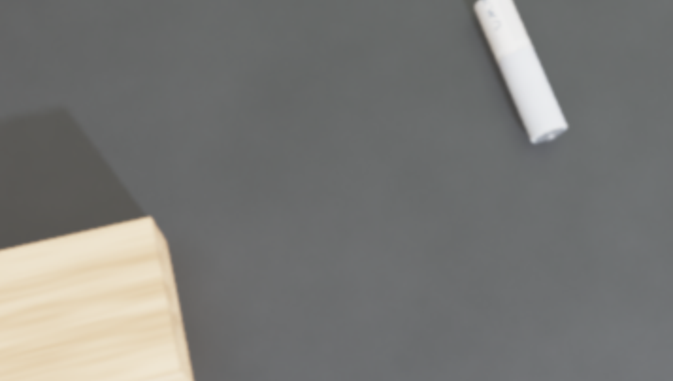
> Distance of the battery at pixel 521,66 from the lens? I need it in centimeters. Digits only.
36.2
> Which is nearer in depth, the block at pixel 38,331 or the spot at pixel 638,6?
block at pixel 38,331
> Can you tell how far the spot at pixel 528,115 is from the camera? I need it in centimeters. Digits only.
36.0
> How far away does the spot at pixel 198,42 sit from the point where this was shot? I need it in centimeters. Digits only.
37.6
> How far apart are the block at pixel 38,331 and the battery at pixel 521,66 in real space, point to point? I need it in centimeters. Digits only.
14.6
> What's the range from the camera to the spot at pixel 151,127? I need it in centimeters. Digits only.
37.0
> If you measured straight from the spot at pixel 151,127 to the spot at pixel 185,202 with a ruler, what would you get? I need it in centimeters. Digits only.
2.4
> What's the depth of the spot at pixel 185,202 in this frame? I need it in centimeters. Digits only.
36.4
